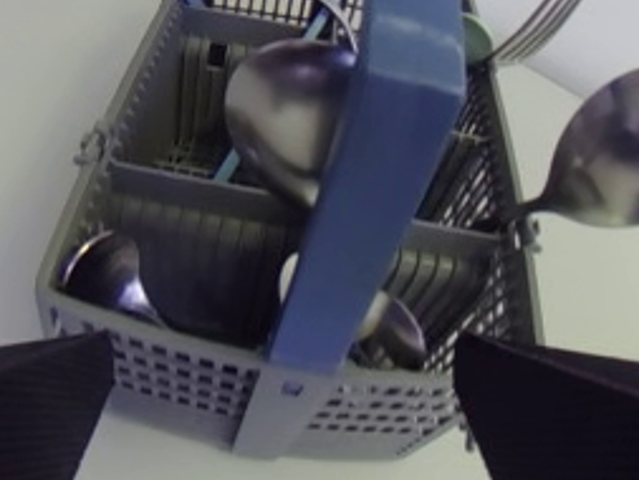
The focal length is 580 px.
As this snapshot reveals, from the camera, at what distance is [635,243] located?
37.2cm

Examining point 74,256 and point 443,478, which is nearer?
point 74,256

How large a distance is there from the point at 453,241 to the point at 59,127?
0.250 metres

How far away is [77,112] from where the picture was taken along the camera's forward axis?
0.334m

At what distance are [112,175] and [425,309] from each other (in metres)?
0.129

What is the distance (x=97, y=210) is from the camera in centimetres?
17.5

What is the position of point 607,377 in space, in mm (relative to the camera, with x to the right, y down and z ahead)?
(36, 18, 65)

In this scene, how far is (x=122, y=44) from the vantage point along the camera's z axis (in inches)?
14.88

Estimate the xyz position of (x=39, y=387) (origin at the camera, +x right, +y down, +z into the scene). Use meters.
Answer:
(-0.038, 0.021, 0.070)

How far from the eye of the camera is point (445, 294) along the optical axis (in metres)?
0.219

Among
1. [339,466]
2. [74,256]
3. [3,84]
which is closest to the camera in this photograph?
[74,256]

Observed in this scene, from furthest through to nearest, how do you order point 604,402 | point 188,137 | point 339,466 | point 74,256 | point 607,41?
point 607,41
point 188,137
point 339,466
point 74,256
point 604,402

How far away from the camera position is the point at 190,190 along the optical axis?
0.194 metres

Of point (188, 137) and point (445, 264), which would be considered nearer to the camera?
point (445, 264)

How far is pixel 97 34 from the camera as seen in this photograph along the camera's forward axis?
1.248 ft

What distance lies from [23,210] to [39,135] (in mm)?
58

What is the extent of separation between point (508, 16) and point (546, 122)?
0.364 ft

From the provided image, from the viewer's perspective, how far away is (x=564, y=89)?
0.481 meters

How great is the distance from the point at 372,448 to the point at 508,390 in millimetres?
162

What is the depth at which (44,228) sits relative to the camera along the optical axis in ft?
0.930

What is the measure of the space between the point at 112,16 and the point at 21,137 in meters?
0.138

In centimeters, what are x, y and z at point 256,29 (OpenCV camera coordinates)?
(-2.9, -9.9, 25.7)

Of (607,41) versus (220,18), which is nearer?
(220,18)
